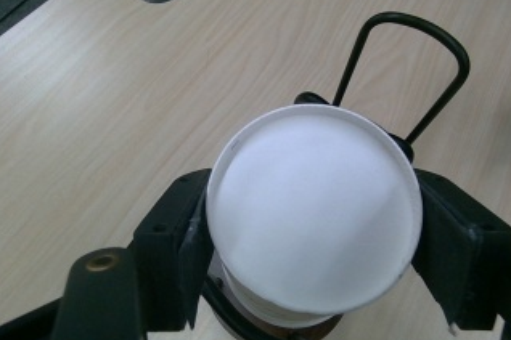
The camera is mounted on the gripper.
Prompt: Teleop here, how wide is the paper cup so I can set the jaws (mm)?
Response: 50

